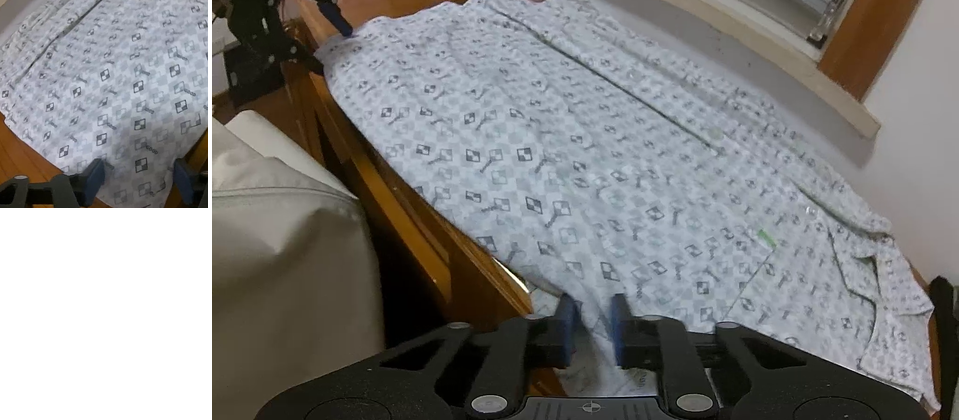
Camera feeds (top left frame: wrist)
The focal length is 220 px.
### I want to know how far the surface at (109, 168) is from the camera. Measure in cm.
17.0

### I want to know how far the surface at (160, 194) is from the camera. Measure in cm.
14.2

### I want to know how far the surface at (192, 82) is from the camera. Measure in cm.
17.5

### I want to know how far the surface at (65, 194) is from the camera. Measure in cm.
8.2

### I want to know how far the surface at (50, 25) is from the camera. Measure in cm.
37.0

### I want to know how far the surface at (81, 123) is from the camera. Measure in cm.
20.7

